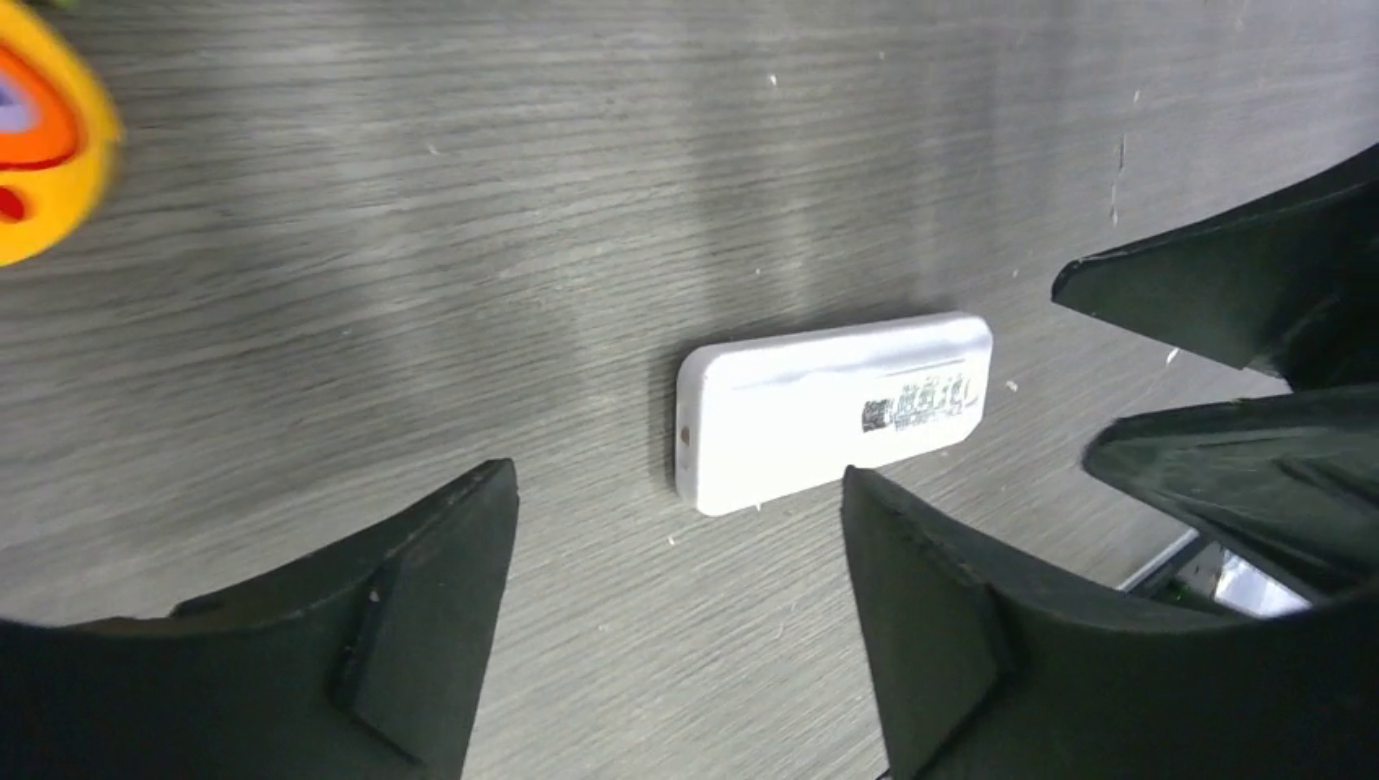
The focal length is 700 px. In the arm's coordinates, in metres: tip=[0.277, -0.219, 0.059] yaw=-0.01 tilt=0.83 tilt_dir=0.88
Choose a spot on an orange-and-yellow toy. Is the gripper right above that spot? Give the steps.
Orange-and-yellow toy: pixel (41, 140)
Going straight down, the gripper lands at: (574, 423)
Error right in the image ≈ -0.092 m
Error up in the image ≈ 0.064 m
Image right, in the arm's axes = (cos(yaw), sin(yaw)) = (cos(-0.01), sin(-0.01)) = (1.000, -0.010)
Image up, in the arm's axes = (-sin(yaw), cos(yaw)) = (0.010, 1.000)
Move = error right × image right + error up × image up = -0.092 × (1.000, -0.010) + 0.064 × (0.010, 1.000) = (-0.091, 0.065) m
New position = tip + move = (0.277, -0.219) + (-0.091, 0.065) = (0.186, -0.154) m
Distance to move = √((-0.091)² + 0.065²) = 0.112 m
Lined up (within 0.02 m)? 0.112 ≥ 0.02, so no
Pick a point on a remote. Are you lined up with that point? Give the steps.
Remote: pixel (835, 408)
Going straight down, the gripper lands at: (574, 423)
Error right in the image ≈ 0.076 m
Error up in the image ≈ -0.003 m
Image right, in the arm's axes = (cos(yaw), sin(yaw)) = (cos(-0.01), sin(-0.01)) = (1.000, -0.010)
Image up, in the arm's axes = (-sin(yaw), cos(yaw)) = (0.010, 1.000)
Move = error right × image right + error up × image up = 0.076 × (1.000, -0.010) + (-0.003) × (0.010, 1.000) = (0.076, -0.004) m
New position = tip + move = (0.277, -0.219) + (0.076, -0.004) = (0.353, -0.223) m
Distance to move = √(0.076² + (-0.004)²) = 0.076 m
Lined up (within 0.02 m)? 0.076 ≥ 0.02, so no
